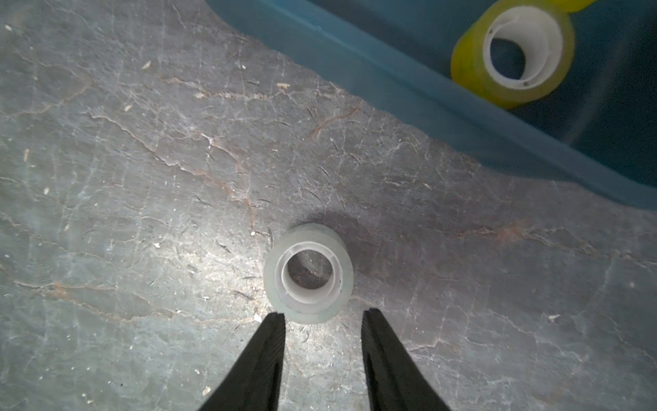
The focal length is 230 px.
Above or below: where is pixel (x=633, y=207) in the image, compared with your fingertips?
above

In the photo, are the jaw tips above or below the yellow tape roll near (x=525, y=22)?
below

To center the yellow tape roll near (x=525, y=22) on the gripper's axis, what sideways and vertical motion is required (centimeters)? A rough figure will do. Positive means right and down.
[10, -11]

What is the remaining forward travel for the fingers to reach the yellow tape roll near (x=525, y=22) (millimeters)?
77

